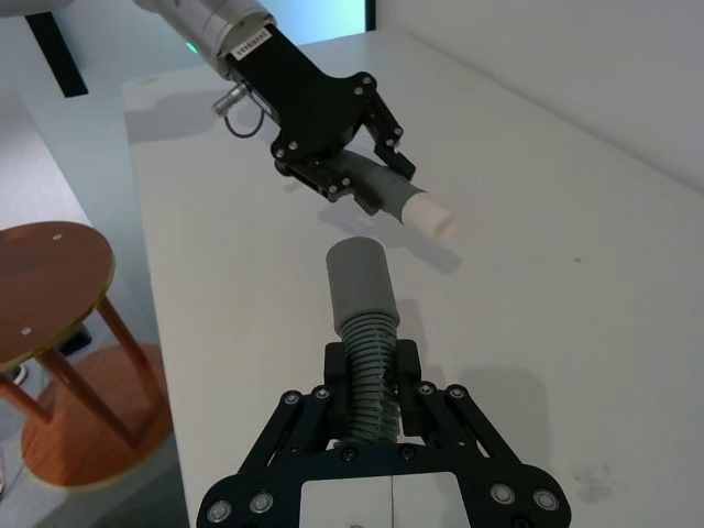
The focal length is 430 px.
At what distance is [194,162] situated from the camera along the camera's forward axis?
0.479 meters

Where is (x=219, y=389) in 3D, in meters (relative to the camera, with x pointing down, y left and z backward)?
(0.083, 0.089, -0.284)

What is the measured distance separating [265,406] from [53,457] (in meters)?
1.051

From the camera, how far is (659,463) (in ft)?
0.763

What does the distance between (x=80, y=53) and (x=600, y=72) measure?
77.7 cm

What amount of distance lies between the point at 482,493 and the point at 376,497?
2.4 cm

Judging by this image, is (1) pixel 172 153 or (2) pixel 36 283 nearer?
(1) pixel 172 153

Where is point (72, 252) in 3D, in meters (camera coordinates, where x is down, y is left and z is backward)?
(-0.023, 0.558, -0.848)

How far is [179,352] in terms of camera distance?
1.006 feet

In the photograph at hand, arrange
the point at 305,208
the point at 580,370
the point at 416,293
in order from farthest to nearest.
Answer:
the point at 305,208, the point at 416,293, the point at 580,370

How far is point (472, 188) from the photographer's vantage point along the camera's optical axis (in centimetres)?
41.7

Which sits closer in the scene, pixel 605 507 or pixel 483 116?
pixel 605 507

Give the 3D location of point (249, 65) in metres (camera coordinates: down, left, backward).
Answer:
(-0.133, 0.070, -0.287)

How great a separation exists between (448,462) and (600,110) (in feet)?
1.737

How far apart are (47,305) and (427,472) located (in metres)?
0.866

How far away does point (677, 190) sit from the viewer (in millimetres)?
405

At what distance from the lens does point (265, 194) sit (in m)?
0.427

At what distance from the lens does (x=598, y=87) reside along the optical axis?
49.5 cm

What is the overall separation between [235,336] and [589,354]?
24.2cm

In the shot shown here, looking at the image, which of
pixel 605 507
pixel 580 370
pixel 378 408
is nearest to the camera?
pixel 378 408

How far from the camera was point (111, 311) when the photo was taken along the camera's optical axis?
3.377 feet

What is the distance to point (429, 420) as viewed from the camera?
138 mm

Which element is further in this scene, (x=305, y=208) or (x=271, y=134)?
(x=271, y=134)
